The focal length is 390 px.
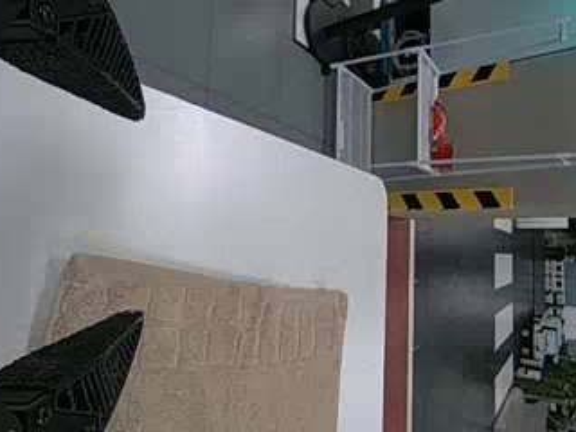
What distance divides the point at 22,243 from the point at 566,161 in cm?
188.1

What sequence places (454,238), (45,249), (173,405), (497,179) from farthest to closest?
(454,238), (497,179), (173,405), (45,249)

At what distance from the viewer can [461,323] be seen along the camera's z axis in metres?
4.209

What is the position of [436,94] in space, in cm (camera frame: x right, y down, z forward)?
(73.1, -59.8, 189.0)

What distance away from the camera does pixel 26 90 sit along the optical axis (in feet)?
0.710

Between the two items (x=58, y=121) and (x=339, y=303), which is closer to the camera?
(x=58, y=121)

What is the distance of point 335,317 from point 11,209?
32.7cm

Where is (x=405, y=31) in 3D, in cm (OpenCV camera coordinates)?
(67.6, -105.7, 220.0)

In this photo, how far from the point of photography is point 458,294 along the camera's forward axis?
410.2 centimetres

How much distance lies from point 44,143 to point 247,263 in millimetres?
183

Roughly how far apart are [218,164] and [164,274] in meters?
0.101

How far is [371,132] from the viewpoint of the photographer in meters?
2.247

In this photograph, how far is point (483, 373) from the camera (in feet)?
16.528

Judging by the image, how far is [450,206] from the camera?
6.512 ft

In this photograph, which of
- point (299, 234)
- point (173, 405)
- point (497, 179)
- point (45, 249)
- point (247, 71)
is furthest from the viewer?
point (497, 179)

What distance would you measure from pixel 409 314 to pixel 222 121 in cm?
288.4

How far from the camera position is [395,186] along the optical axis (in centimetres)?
213.1

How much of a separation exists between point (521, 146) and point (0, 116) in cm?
202.6

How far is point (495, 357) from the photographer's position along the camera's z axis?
18.887 ft

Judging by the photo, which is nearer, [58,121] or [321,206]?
[58,121]

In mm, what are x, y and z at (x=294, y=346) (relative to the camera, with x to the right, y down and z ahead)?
(6, 129, 384)

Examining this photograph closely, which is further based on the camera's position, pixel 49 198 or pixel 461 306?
pixel 461 306

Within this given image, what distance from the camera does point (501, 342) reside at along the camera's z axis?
20.218ft
